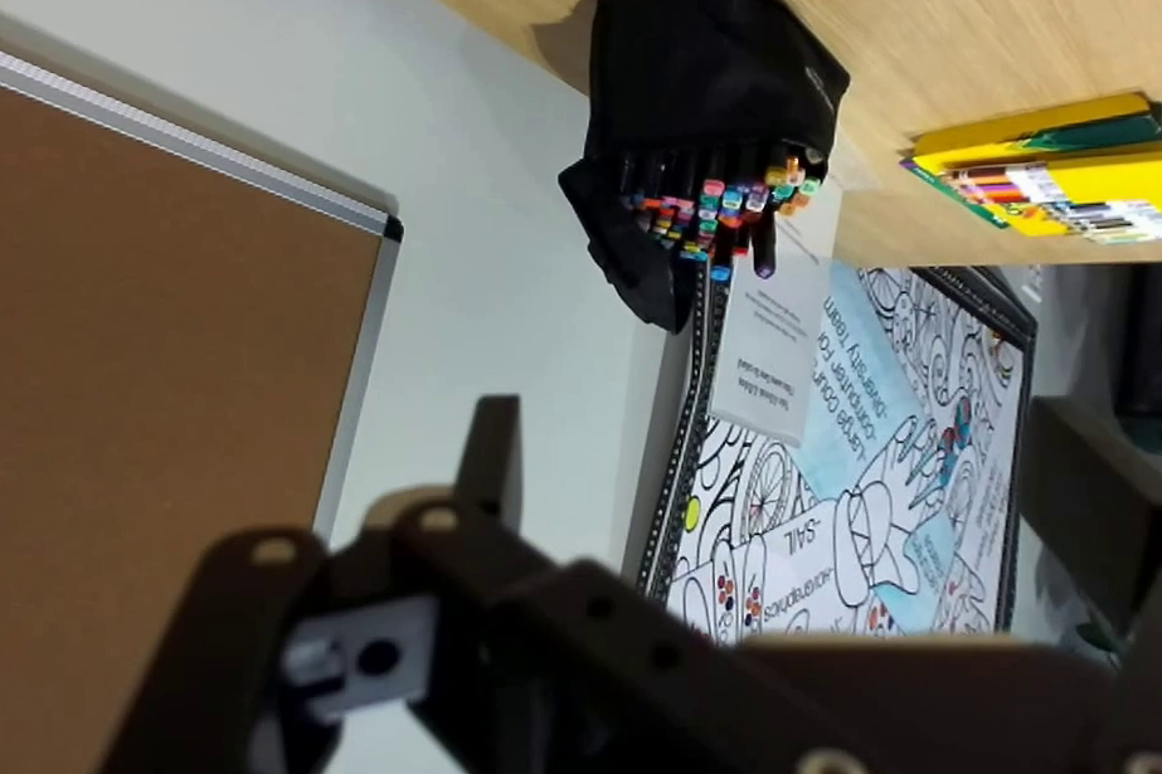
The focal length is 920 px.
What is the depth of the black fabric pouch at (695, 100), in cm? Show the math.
Actual span ≈ 21.1 cm
Endpoints: (582, 224), (784, 4)
Span in pixels = √((784 − 582)² + (224 − 4)²) = 299 px
Distance from the camera = focal length × actual span / span in pixels = 920 × 21.1 / 299 = 64.9 cm
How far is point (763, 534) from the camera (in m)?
1.18
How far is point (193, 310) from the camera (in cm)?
63.1
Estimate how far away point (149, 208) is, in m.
0.61
